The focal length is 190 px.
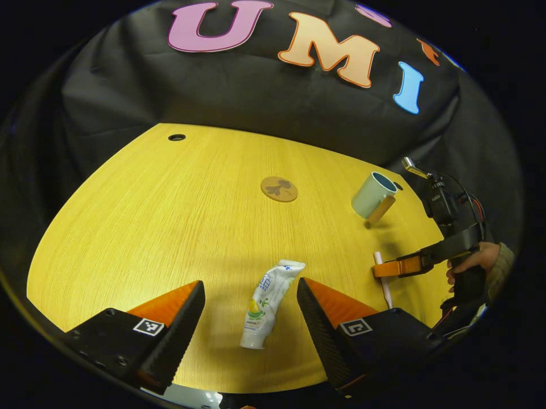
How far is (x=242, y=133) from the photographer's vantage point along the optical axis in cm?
59.0

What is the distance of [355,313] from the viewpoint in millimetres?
83

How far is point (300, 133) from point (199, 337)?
2.249 ft

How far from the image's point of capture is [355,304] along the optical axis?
0.096 meters

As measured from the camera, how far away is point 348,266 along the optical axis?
0.284 meters

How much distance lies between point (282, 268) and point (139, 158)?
0.418 metres

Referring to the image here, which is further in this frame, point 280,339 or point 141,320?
point 280,339

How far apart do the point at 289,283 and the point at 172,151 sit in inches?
16.83

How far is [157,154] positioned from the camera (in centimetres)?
37.0

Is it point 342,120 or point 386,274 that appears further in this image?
point 342,120

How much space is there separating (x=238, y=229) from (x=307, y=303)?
0.189m

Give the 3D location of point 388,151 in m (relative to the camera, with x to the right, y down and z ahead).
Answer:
(0.538, -0.275, 0.680)

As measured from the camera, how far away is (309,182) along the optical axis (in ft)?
1.484

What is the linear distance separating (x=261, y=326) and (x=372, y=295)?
20.6 cm

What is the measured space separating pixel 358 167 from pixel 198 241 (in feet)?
2.068

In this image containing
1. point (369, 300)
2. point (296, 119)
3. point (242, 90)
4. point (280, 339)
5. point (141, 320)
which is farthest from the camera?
point (296, 119)

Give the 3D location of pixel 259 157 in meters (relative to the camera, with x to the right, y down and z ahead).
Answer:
(-0.036, -0.146, 0.481)

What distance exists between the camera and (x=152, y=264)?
0.618 feet

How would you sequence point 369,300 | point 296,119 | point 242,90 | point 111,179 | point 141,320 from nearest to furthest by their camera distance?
point 141,320
point 369,300
point 111,179
point 242,90
point 296,119

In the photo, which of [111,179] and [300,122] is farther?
[300,122]

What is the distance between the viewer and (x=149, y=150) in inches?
14.79

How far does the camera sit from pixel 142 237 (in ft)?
0.690

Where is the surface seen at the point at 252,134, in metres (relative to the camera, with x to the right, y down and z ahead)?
(-0.068, -0.280, 0.597)
